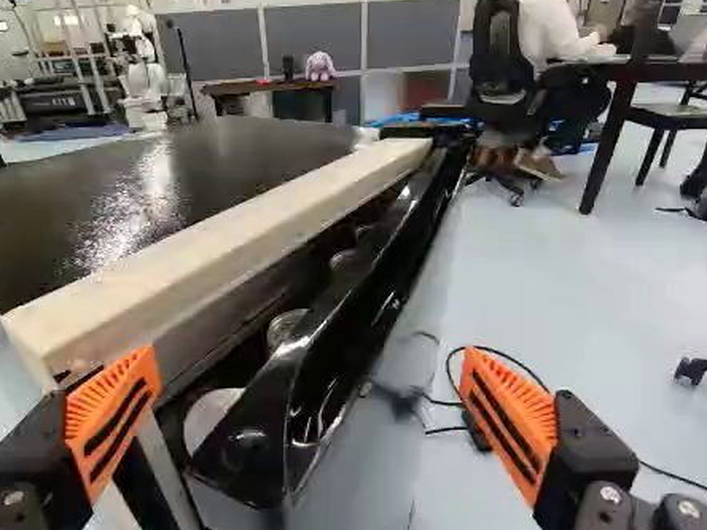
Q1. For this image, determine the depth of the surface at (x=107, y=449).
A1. The camera is 125 millimeters from the surface at (x=107, y=449).

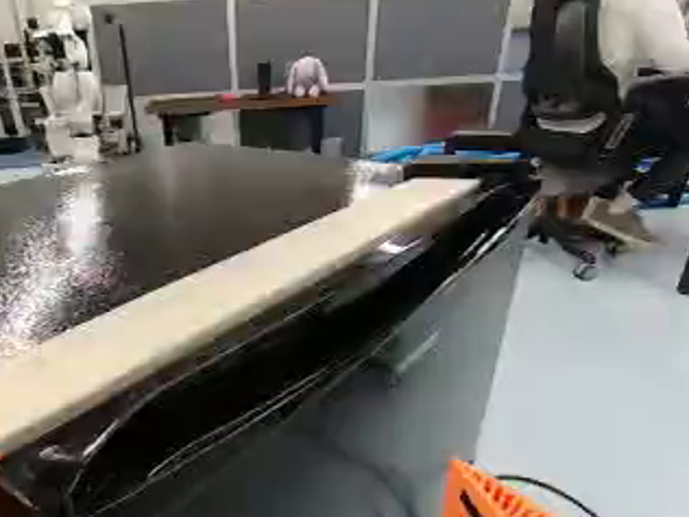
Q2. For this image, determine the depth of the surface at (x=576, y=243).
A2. The camera is 2690 millimeters from the surface at (x=576, y=243).

